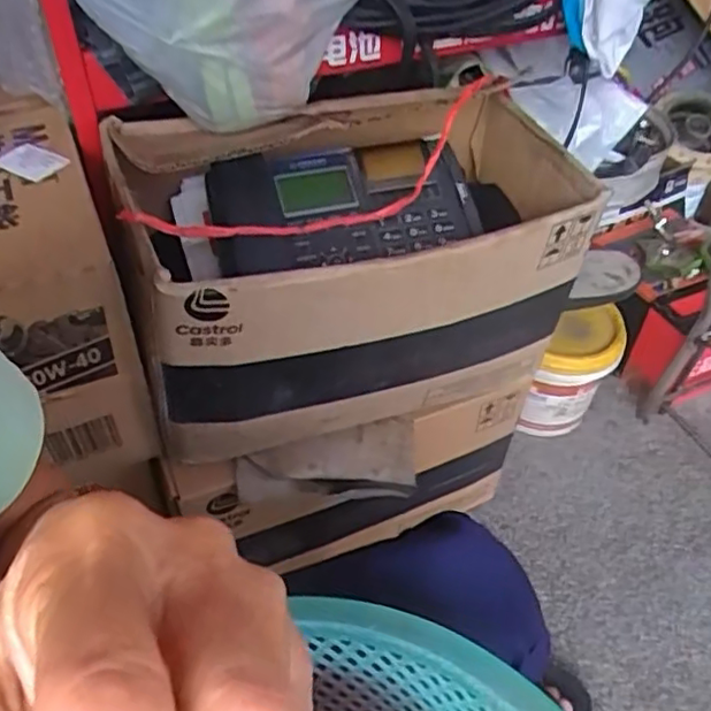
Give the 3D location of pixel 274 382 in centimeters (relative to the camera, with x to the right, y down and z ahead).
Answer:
(-6.8, 2.3, 58.5)

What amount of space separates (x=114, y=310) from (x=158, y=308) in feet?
0.136

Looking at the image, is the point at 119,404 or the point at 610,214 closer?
the point at 119,404

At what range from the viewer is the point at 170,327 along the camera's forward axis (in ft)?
1.732

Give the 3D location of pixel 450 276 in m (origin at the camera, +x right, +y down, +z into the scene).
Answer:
(0.075, -0.063, 0.557)

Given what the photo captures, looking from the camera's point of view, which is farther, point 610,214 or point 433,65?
point 610,214

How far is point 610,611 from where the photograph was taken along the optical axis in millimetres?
837

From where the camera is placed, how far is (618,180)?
0.963 meters

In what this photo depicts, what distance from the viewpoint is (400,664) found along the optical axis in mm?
338

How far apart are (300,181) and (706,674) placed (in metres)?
0.695

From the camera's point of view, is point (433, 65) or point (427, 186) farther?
point (433, 65)

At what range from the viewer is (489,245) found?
0.552 m

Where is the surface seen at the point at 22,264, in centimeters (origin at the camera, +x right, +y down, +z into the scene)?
(-24.0, -6.6, 50.2)

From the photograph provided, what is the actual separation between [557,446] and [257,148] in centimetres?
63.6

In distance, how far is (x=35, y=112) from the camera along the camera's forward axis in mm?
638

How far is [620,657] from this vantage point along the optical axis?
0.801 m

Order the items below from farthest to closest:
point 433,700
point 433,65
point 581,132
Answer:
1. point 581,132
2. point 433,65
3. point 433,700

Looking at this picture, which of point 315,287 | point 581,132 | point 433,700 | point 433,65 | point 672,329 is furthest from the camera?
point 672,329

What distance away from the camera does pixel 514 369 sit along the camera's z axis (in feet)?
2.406

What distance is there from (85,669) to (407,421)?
2.015ft

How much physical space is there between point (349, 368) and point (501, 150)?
1.004ft

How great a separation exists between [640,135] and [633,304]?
9.98 inches

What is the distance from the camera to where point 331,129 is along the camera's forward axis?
60.5cm
